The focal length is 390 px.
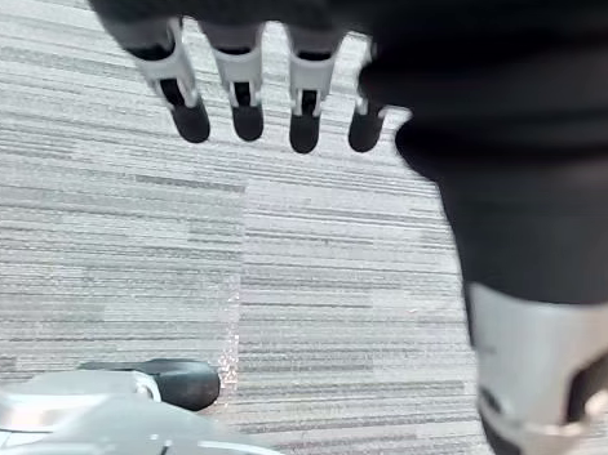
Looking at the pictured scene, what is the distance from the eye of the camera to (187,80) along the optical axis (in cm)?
16.7

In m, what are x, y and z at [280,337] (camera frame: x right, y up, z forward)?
(-0.036, -0.166, 0.595)

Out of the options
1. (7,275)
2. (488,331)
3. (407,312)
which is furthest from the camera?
(407,312)

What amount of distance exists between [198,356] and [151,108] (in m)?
0.39

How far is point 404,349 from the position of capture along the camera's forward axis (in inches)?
25.18

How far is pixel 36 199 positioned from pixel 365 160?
20.30 inches

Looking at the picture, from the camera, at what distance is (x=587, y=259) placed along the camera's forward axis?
0.10m

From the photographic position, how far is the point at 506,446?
0.13m

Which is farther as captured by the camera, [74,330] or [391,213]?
[391,213]

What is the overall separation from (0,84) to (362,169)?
57.5cm

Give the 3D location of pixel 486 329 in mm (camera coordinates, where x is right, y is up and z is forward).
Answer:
(55, -31, 119)

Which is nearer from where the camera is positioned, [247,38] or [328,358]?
[247,38]

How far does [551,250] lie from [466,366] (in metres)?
0.64

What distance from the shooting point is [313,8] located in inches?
4.40

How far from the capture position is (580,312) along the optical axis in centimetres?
10.2

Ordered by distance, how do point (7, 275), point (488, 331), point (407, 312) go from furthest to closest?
point (407, 312), point (7, 275), point (488, 331)

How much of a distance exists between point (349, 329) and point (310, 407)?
0.423 ft

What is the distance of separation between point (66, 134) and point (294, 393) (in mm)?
517

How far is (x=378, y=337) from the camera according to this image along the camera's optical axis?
63.3 cm

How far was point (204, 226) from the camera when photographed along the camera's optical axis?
1.969 feet

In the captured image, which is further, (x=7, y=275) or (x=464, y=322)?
(x=464, y=322)

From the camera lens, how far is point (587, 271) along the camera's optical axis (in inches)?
3.80

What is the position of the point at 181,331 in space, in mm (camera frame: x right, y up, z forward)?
(-177, -151, 564)
